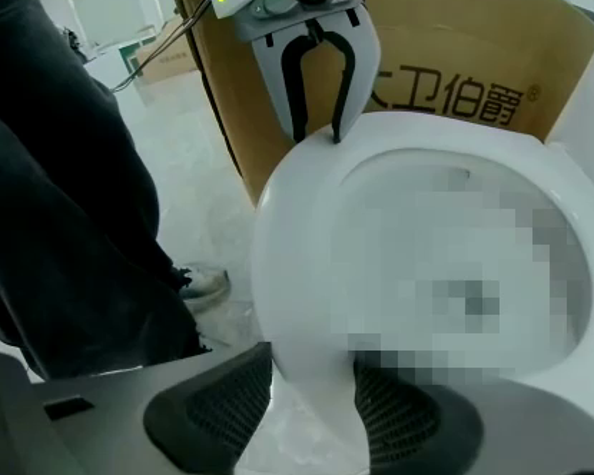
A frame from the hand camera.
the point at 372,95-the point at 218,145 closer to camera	the point at 372,95
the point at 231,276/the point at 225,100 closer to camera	the point at 225,100
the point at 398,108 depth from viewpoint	10.9 inches
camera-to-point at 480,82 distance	8.5 inches
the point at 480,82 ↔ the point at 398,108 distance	5.5 inches
